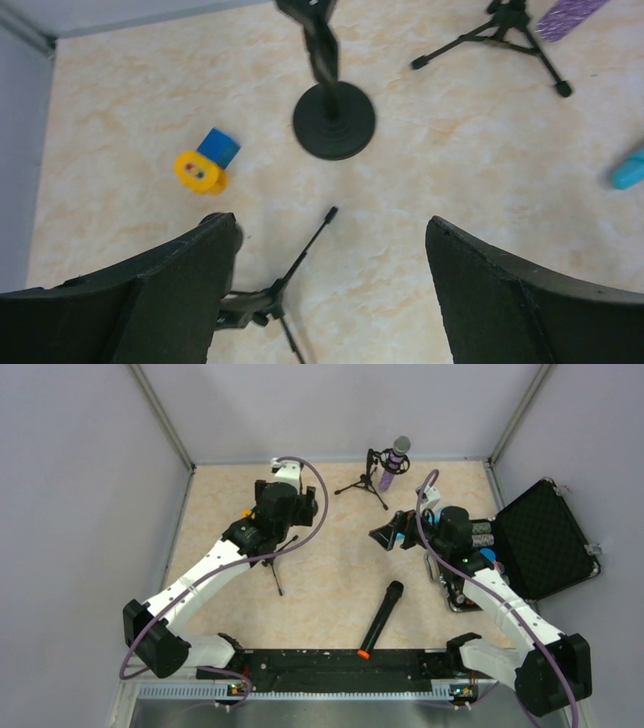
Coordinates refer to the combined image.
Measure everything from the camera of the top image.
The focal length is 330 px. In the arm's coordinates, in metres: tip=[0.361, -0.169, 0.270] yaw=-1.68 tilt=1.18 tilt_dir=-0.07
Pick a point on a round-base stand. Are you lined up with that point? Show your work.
Round-base stand: at (335, 122)
Going straight down, the gripper lands at: (347, 263)
Offset right in the picture ~ -0.011 m
Offset up in the picture ~ 0.172 m
Picture right, in the arm's axes = (cos(yaw), sin(yaw)) = (cos(-1.68), sin(-1.68)) = (-0.109, -0.994)
Picture up, in the arm's axes = (-sin(yaw), cos(yaw)) = (0.994, -0.109)
Move = offset right * picture right + offset up * picture up = -0.011 * (-0.109, -0.994) + 0.172 * (0.994, -0.109) = (0.172, -0.008) m
Target = tip + move = (0.361, -0.169) + (0.172, -0.008) = (0.533, -0.177) m
Length of the move = sqrt(0.172**2 + (-0.008)**2) = 0.172 m
Lined up (within 0.02 m)? 0.172 >= 0.02, so no
